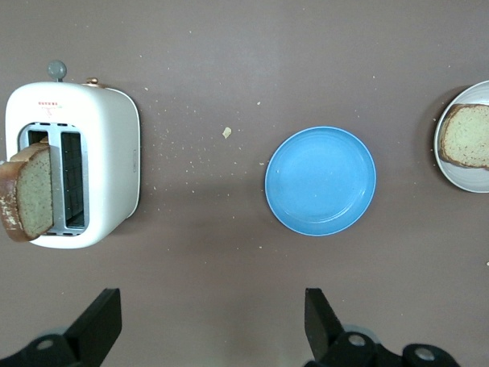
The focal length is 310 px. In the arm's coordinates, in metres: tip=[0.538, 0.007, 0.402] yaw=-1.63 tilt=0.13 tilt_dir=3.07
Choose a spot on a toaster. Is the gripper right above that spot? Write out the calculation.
Toaster: at (111, 165)
Spot straight below the gripper: (228, 162)
Gap right in the picture ≈ -0.156 m
Gap up in the picture ≈ 0.024 m
Picture right, in the arm's axes = (cos(yaw), sin(yaw)) = (cos(-1.63), sin(-1.63)) = (-0.059, -0.998)
Picture up, in the arm's axes = (-sin(yaw), cos(yaw)) = (0.998, -0.059)
Move = gap right · picture right + gap up · picture up = -0.156 · (-0.059, -0.998) + 0.024 · (0.998, -0.059) = (0.033, 0.154) m
New position = tip + move = (0.538, 0.007) + (0.033, 0.154) = (0.571, 0.161) m
Distance to move = √(0.033² + 0.154²) = 0.157 m
Lined up (within 0.02 m)? 0.157 ≥ 0.02, so no
